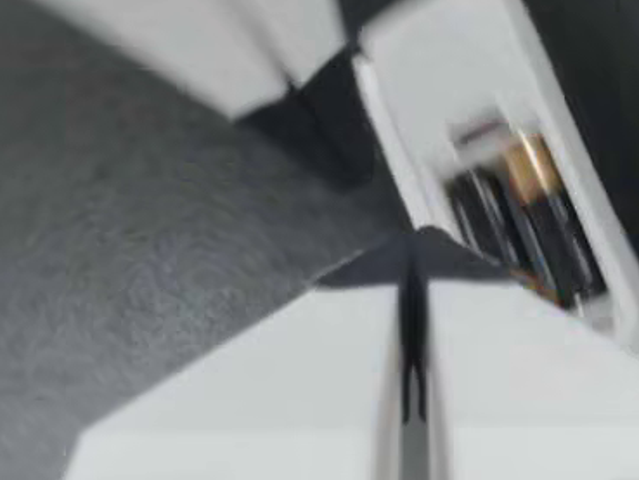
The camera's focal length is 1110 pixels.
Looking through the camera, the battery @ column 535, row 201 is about 275 millimetres away.
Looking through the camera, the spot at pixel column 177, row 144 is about 361 millimetres away.
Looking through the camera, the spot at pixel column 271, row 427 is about 69 millimetres away.
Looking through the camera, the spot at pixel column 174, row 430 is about 69 millimetres away.
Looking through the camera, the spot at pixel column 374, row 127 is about 330 millimetres away.
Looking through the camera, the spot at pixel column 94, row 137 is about 378 millimetres away.
